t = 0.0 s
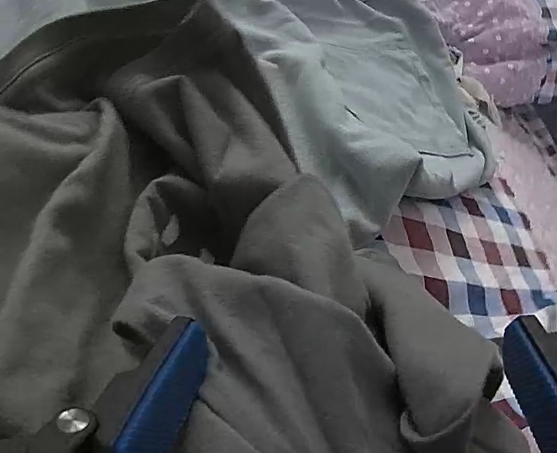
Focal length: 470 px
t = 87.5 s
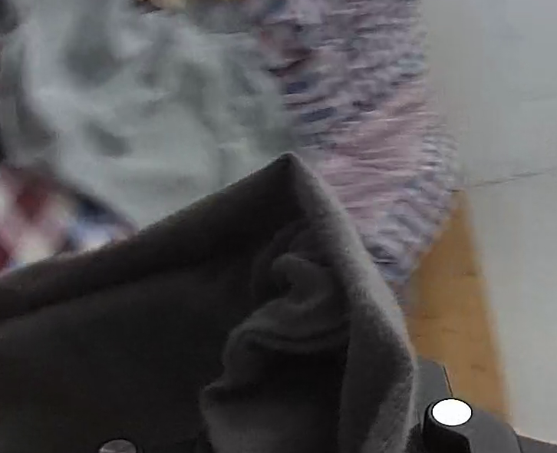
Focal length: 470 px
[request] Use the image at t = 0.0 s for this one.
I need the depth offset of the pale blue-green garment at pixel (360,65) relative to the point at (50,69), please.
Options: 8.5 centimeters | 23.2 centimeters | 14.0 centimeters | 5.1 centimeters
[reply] 23.2 centimeters
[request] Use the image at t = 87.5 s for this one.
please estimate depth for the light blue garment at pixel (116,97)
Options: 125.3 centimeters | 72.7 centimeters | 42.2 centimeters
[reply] 42.2 centimeters
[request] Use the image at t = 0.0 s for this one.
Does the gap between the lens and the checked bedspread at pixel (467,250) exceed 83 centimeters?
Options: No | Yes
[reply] No
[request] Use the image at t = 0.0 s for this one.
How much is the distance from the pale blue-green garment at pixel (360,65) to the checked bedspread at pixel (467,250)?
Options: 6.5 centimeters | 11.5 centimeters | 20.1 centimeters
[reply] 20.1 centimeters
